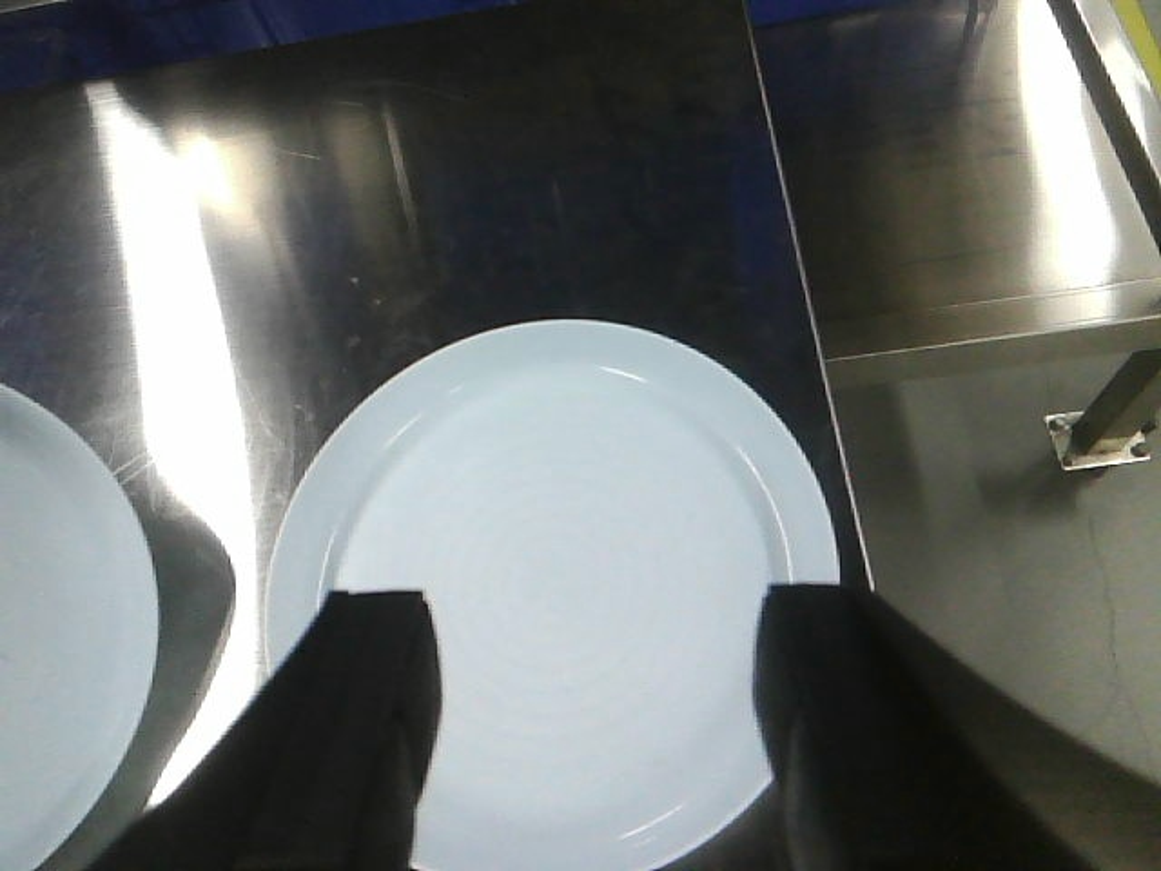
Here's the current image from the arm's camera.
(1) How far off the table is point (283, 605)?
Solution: 1.6 cm
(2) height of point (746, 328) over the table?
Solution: 0.0 cm
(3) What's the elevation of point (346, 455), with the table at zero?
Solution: 1.8 cm
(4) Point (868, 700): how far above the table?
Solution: 20.1 cm
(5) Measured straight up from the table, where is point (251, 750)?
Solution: 21.3 cm
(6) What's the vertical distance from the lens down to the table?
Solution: 29.4 cm
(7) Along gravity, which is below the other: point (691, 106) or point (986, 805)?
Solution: point (691, 106)
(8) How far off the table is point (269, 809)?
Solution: 21.7 cm
